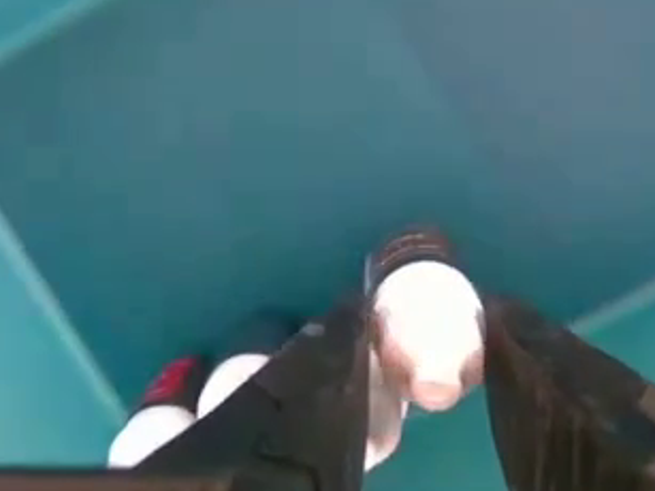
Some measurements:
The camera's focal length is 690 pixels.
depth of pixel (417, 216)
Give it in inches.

Depth: 5.7 inches.

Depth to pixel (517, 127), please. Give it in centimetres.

I'd say 14.1 centimetres.

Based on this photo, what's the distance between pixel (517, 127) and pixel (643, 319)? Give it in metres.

Around 0.049 metres.

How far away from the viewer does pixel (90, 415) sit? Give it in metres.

The camera is 0.156 metres from pixel (90, 415).

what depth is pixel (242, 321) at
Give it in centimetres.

Estimated at 15.2 centimetres.

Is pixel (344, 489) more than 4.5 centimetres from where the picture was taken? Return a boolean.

True

